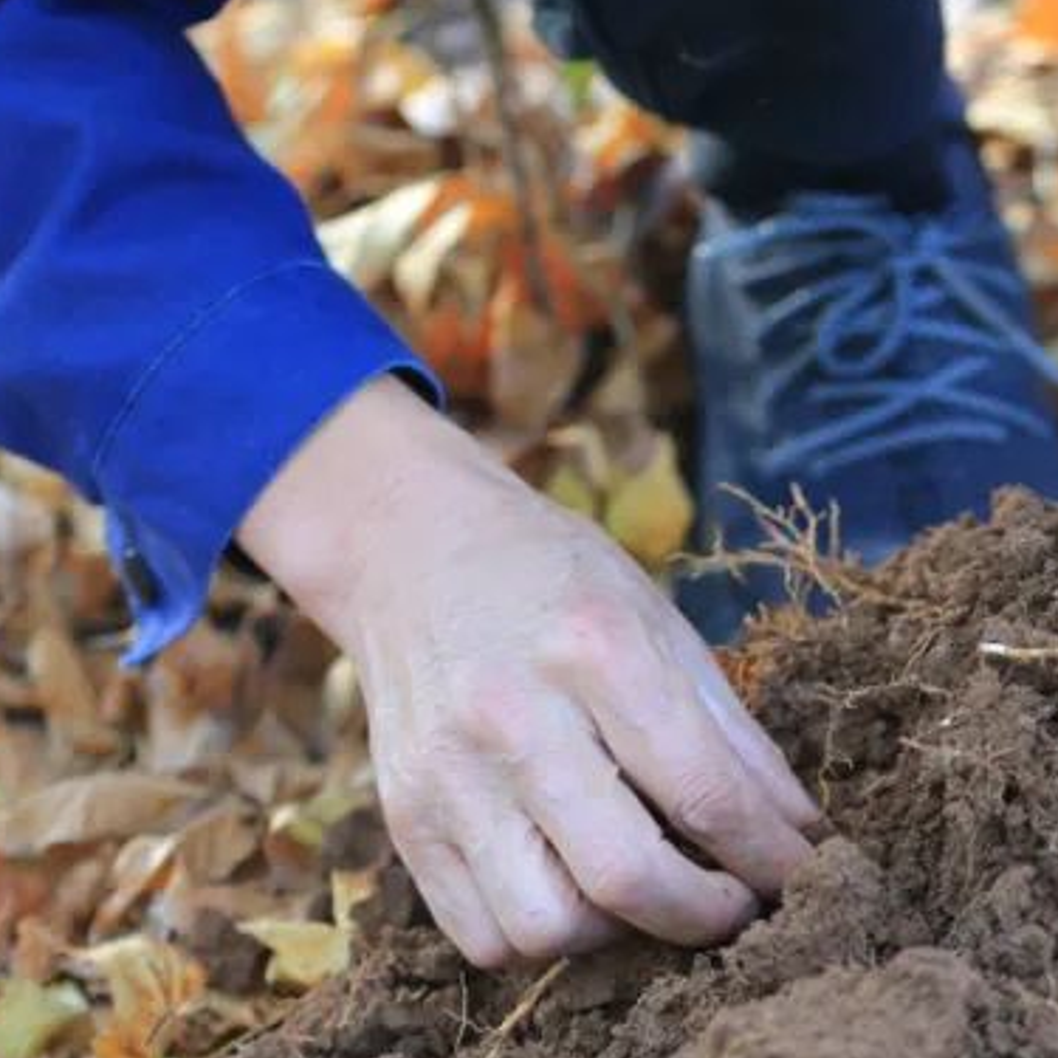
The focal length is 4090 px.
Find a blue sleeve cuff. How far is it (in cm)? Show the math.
Position in the image: (229, 430)
Edges: (122, 658), (339, 275)
Apparent span = √((339 − 122)² + (658 − 275)²) = 440 px
Real span ≈ 11.0 cm
Depth = focal length × real span / apparent span = 4090 × 11.0 / 440 = 102.2 cm
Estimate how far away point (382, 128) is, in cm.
143.6
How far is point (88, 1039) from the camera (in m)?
1.101
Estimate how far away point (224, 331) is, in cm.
101.6
